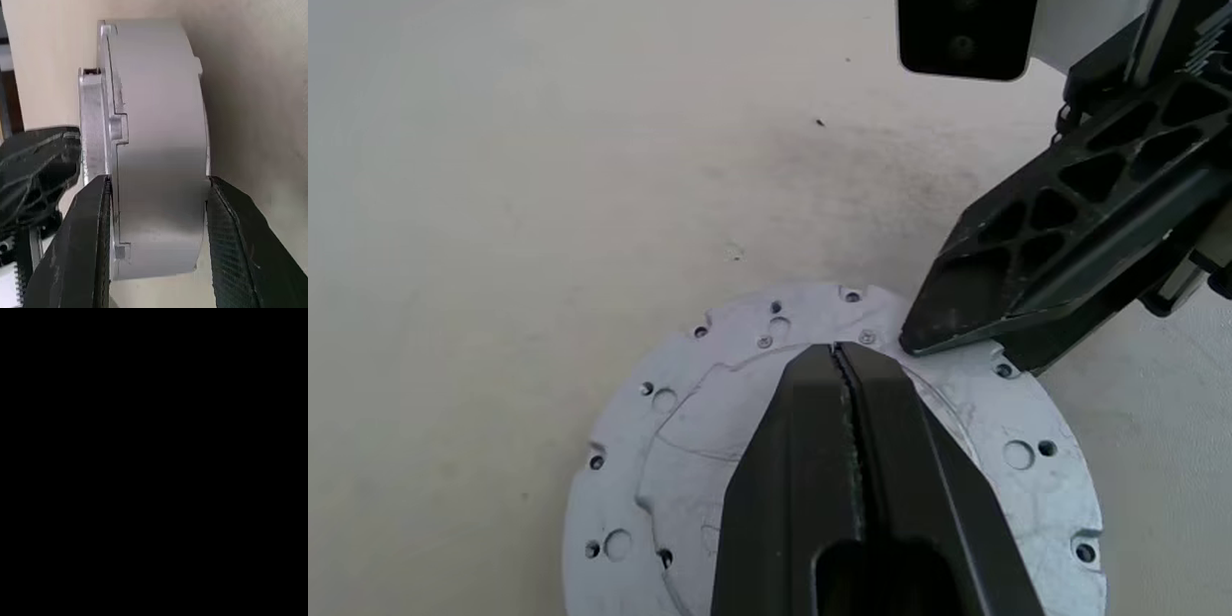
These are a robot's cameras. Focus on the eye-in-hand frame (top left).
The object referred to as the motor housing @ (156, 145) is roughly 0.07 m long.
The motor housing @ (156, 145) appears at a camera distance of 0.09 m.
